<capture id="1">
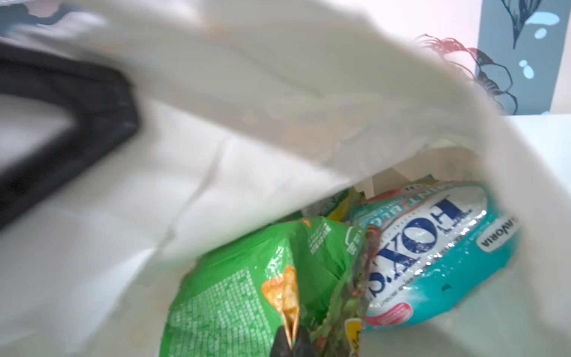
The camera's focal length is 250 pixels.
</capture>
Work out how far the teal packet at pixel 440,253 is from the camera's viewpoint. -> Relative to the camera, the teal packet at pixel 440,253 sits at a depth of 6.0 inches.
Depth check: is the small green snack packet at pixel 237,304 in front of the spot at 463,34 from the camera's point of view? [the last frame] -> Yes.
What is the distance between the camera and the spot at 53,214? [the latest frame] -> The spot at 53,214 appears at a camera distance of 2.5 inches.
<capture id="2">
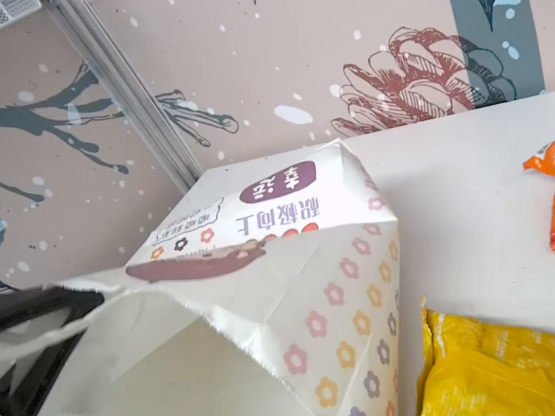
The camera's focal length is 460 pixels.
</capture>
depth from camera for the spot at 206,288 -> The depth of the spot at 206,288 is 9.2 inches.
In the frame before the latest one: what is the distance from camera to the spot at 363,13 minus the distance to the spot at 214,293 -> Relative to the camera, the spot at 363,13 is deeper than the spot at 214,293 by 12.1 inches.
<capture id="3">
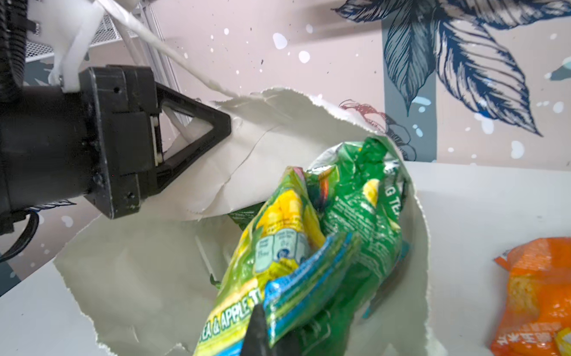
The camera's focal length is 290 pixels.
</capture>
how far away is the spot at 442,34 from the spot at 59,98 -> The spot at 442,34 lies at a distance from the spot at 59,98 of about 20.4 inches.
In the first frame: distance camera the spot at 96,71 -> The z-distance from the camera to the spot at 96,71 is 2.4 inches.
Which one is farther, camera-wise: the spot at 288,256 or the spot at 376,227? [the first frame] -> Checking the spot at 288,256 against the spot at 376,227, the farther from the camera turns out to be the spot at 376,227.
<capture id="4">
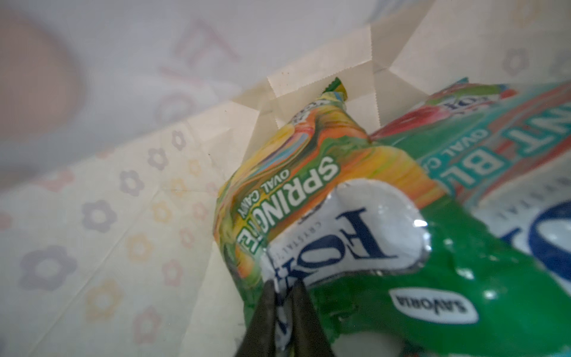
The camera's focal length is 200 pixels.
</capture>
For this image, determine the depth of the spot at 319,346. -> The spot at 319,346 appears at a camera distance of 2.4 inches.
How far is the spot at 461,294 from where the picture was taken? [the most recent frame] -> The photo places the spot at 461,294 at a depth of 2.6 inches.
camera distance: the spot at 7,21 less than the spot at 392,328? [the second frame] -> No.
